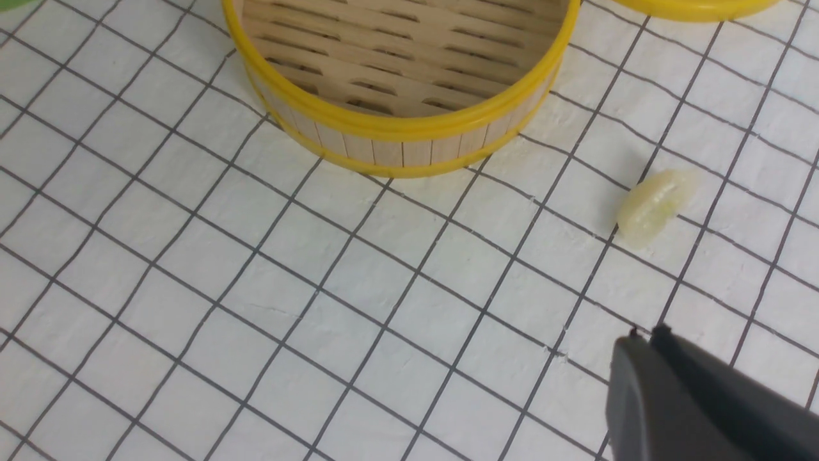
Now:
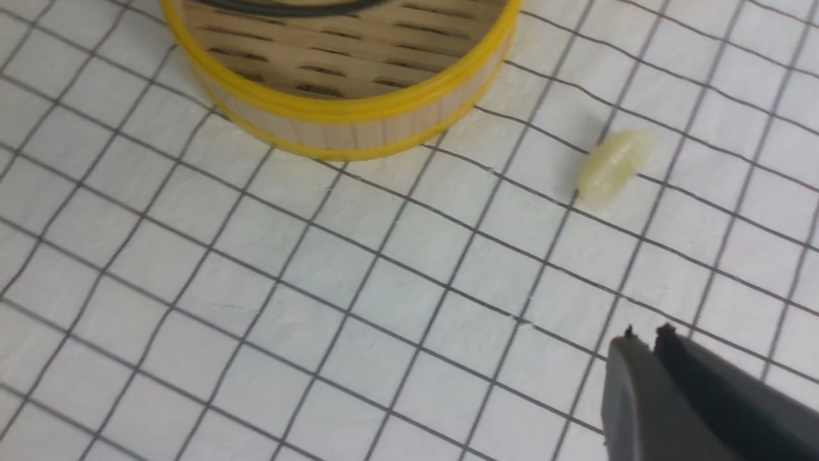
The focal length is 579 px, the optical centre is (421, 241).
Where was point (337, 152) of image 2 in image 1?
[383, 167]
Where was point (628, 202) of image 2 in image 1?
[667, 242]
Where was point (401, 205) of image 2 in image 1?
[442, 226]
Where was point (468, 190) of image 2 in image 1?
[509, 216]
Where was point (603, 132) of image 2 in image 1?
[645, 170]
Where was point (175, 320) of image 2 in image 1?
[219, 317]
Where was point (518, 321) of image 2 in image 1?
[552, 353]
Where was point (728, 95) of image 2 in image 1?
[771, 143]
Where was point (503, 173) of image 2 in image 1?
[544, 202]
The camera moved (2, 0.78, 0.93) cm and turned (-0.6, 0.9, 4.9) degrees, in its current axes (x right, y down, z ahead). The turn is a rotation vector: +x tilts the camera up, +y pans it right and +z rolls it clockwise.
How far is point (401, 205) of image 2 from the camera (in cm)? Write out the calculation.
In image 1: (442, 226)
Lens distortion: small
With the camera's turn undone = (442, 226) rotated by (0.6, -0.9, -4.9) degrees = (431, 219)
Disparity in x = 431 - 401 = 30 px
Pixels from centre = 431 - 421 = 10 px
Depth = (focal length * move right - pixels from centre * move ahead) / disparity = (579 * 2 - 10 * 0.93) / 30 = (1158 - 9.3) / 30 = 1148.7 / 30 = 38.3 cm
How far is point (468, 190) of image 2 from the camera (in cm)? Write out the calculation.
In image 1: (509, 216)
Lens distortion: small
With the camera's turn undone = (509, 216) rotated by (0.6, -0.9, -4.9) degrees = (497, 203)
Disparity in x = 497 - 468 = 29 px
Pixels from centre = 497 - 421 = 76 px
Depth = (focal length * move right - pixels from centre * move ahead) / disparity = (579 * 2 - 76 * 0.93) / 29 = (1158 - 70.68) / 29 = 1087.32 / 29 = 37.5 cm
